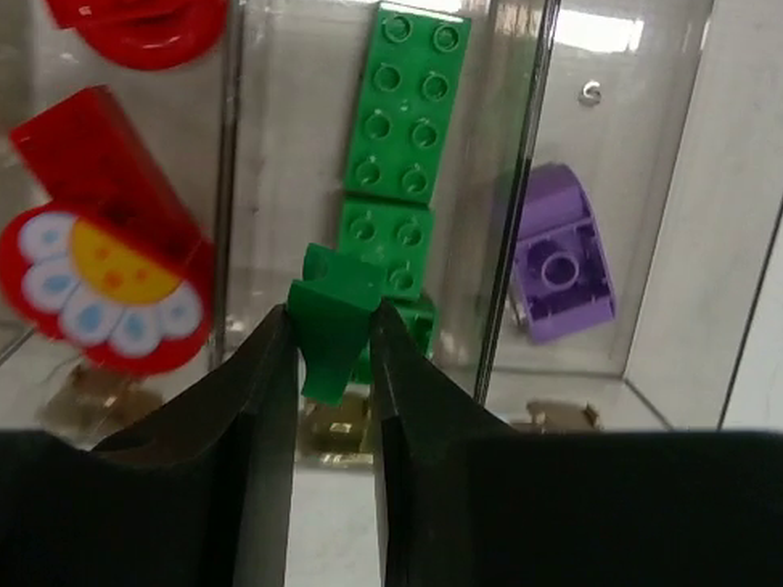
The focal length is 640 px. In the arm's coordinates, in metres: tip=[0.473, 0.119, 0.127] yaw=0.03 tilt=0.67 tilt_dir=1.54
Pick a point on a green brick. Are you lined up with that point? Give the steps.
Green brick: at (417, 45)
Spot straight below the gripper: (336, 316)
Error right in the picture ≈ 0.028 m
Error up in the picture ≈ 0.067 m
Picture right, in the arm's axes = (cos(yaw), sin(yaw)) = (cos(0.03), sin(0.03)) = (1.000, 0.030)
Picture up, in the arm's axes = (-sin(yaw), cos(yaw)) = (-0.030, 1.000)
Move = error right × picture right + error up × picture up = 0.028 × (1.000, 0.030) + 0.067 × (-0.030, 1.000) = (0.026, 0.068) m
New position = tip + move = (0.473, 0.119) + (0.026, 0.068) = (0.499, 0.187) m
Distance to move = √(0.026² + 0.068²) = 0.073 m
Lined up (within 0.02 m)? 0.073 ≥ 0.02, so no
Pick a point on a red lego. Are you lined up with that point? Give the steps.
Red lego: at (150, 0)
Spot straight below the gripper: (336, 316)
Error right in the picture ≈ -0.050 m
Error up in the picture ≈ 0.078 m
Picture right, in the arm's axes = (cos(yaw), sin(yaw)) = (cos(0.03), sin(0.03)) = (1.000, 0.030)
Picture up, in the arm's axes = (-sin(yaw), cos(yaw)) = (-0.030, 1.000)
Move = error right × picture right + error up × picture up = -0.050 × (1.000, 0.030) + 0.078 × (-0.030, 1.000) = (-0.052, 0.076) m
New position = tip + move = (0.473, 0.119) + (-0.052, 0.076) = (0.421, 0.195) m
Distance to move = √((-0.052)² + 0.076²) = 0.092 m
Lined up (within 0.02 m)? 0.092 ≥ 0.02, so no
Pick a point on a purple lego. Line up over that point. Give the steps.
Purple lego: at (560, 270)
Spot straight below the gripper: (336, 316)
Error right in the picture ≈ 0.078 m
Error up in the picture ≈ -0.009 m (measured in the arm's xy plane; from this camera angle, the point appears above the landing spot)
Picture right, in the arm's axes = (cos(yaw), sin(yaw)) = (cos(0.03), sin(0.03)) = (1.000, 0.030)
Picture up, in the arm's axes = (-sin(yaw), cos(yaw)) = (-0.030, 1.000)
Move = error right × picture right + error up × picture up = 0.078 × (1.000, 0.030) + (-0.009) × (-0.030, 1.000) = (0.078, -0.007) m
New position = tip + move = (0.473, 0.119) + (0.078, -0.007) = (0.551, 0.112) m
Distance to move = √(0.078² + (-0.007)²) = 0.078 m
Lined up before moving (within 0.02 m)? 0.078 ≥ 0.02, so no
